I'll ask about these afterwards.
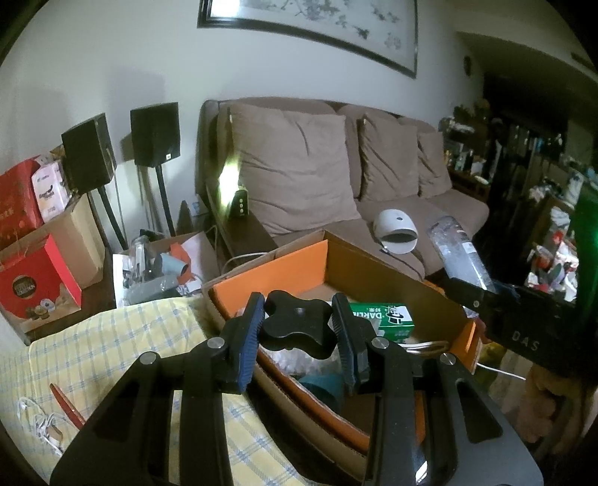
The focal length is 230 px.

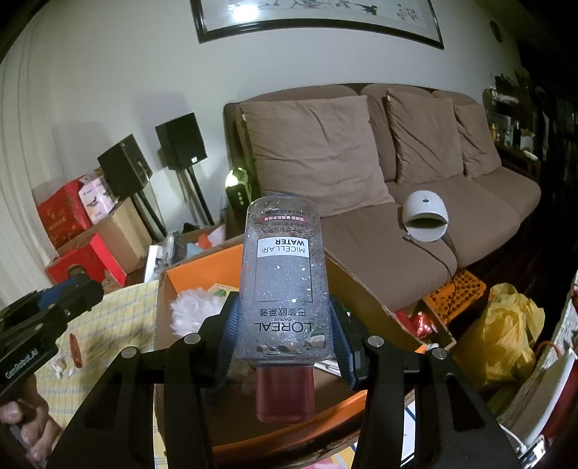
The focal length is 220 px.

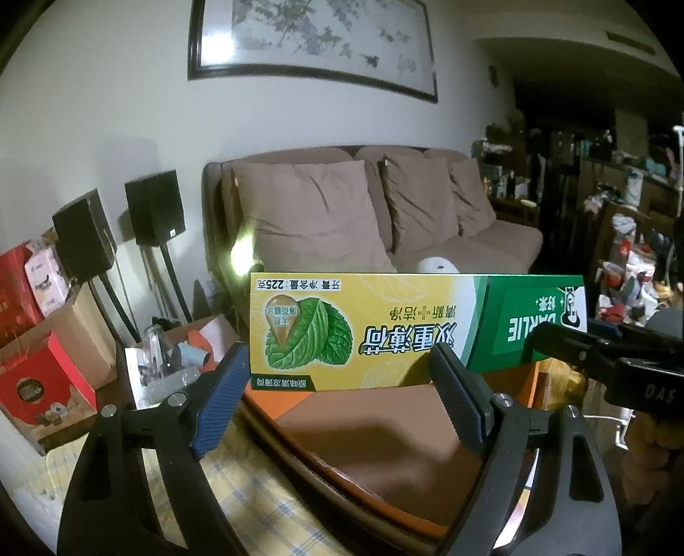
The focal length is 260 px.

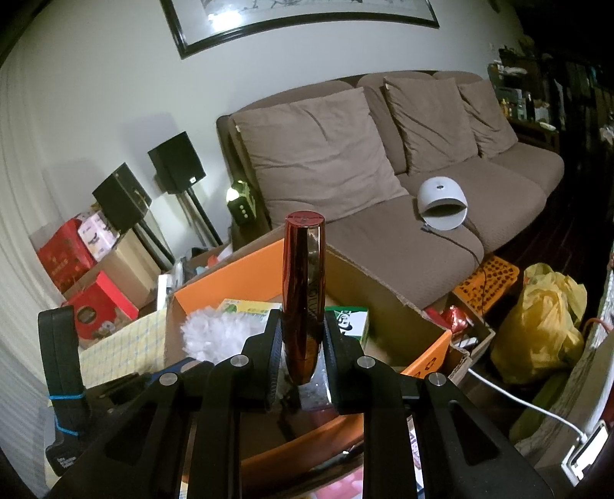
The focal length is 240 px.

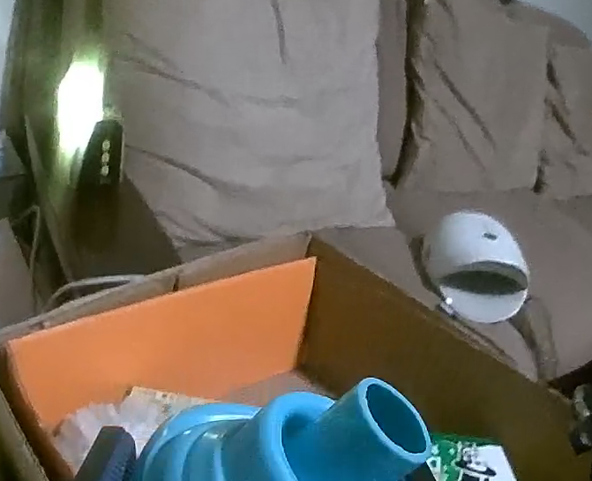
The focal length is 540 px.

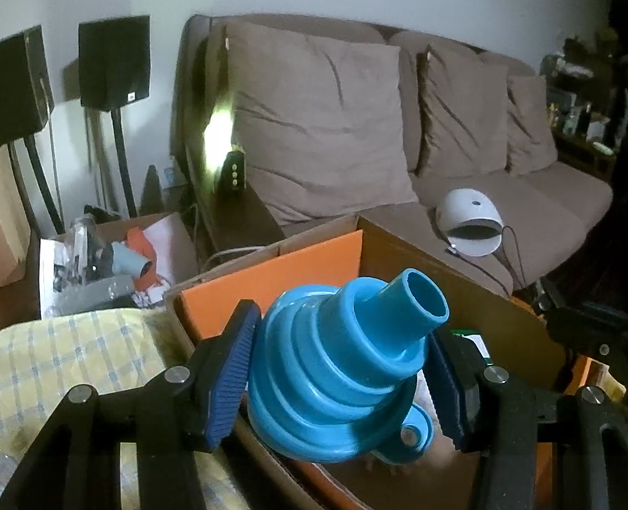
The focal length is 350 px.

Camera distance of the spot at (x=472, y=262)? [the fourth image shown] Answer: 547 millimetres
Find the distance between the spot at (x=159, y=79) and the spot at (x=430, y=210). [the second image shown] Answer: 1254 millimetres
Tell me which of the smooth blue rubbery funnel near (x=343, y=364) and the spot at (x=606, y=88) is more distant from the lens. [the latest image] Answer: the spot at (x=606, y=88)
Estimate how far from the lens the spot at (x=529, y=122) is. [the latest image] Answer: 1311 millimetres
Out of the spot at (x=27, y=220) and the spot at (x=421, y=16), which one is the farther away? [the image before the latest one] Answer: the spot at (x=421, y=16)
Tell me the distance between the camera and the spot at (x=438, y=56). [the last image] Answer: 983 millimetres
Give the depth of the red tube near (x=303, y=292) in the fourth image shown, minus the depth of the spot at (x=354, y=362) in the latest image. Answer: 20 millimetres
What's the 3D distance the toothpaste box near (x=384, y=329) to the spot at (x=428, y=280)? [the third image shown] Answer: 31 millimetres
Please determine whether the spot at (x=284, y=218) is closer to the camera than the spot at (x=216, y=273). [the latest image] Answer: no
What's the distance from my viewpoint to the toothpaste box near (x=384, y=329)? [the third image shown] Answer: 115 millimetres
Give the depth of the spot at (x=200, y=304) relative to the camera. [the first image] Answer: 339 millimetres
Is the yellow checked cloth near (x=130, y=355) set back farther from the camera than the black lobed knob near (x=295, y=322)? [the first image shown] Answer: yes
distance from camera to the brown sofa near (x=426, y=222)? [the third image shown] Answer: 1241 millimetres
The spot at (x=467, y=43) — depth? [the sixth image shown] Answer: 1348 millimetres
